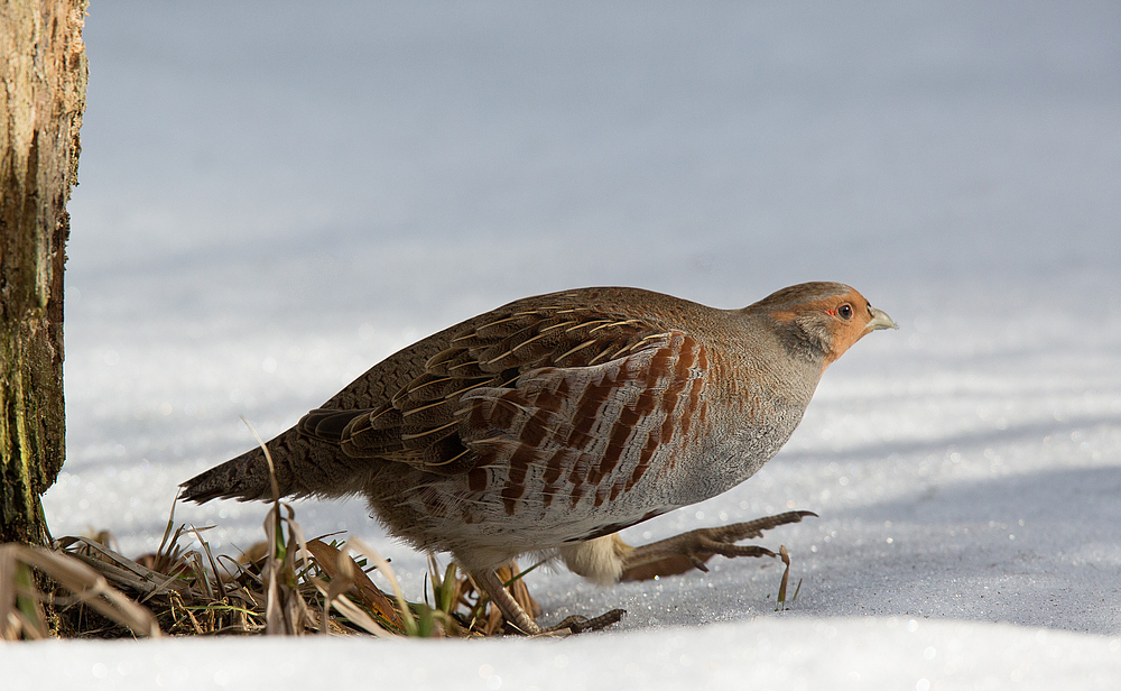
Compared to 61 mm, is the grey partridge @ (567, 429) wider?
yes
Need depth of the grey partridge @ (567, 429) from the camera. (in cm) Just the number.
55.1
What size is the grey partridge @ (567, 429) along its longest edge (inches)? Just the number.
11.6
